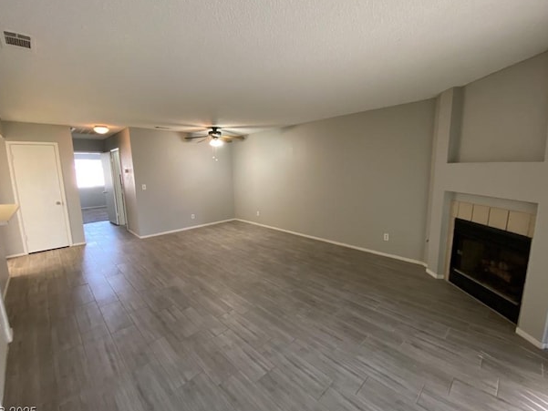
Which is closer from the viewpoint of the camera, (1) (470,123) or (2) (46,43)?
(2) (46,43)

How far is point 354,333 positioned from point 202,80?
9.68 feet

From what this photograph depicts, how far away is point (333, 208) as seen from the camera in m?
4.96

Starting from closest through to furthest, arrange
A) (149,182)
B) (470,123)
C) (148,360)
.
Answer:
(148,360) → (470,123) → (149,182)

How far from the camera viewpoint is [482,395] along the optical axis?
170cm

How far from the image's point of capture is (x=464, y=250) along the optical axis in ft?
10.4

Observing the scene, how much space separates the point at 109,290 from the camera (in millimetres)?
3236

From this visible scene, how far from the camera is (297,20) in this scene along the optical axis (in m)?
1.55

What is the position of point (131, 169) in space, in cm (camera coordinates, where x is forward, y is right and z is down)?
(553, -325, -81)

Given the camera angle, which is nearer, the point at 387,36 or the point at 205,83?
the point at 387,36

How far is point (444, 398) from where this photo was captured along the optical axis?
5.49 feet

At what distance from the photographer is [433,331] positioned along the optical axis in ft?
7.72

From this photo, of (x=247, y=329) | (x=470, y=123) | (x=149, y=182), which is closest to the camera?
(x=247, y=329)

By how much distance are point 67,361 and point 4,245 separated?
351cm

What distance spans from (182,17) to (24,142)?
17.0ft

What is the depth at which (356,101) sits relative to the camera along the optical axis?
3.56 m

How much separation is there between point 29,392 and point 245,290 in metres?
2.04

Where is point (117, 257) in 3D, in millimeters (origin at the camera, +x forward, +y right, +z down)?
(4456, -2894, 959)

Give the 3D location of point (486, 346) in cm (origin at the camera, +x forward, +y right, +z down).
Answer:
(216, 186, 124)

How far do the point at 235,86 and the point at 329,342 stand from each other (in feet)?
9.14

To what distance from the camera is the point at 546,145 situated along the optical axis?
2.10m

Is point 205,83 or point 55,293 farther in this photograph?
point 55,293

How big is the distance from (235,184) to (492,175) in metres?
5.87
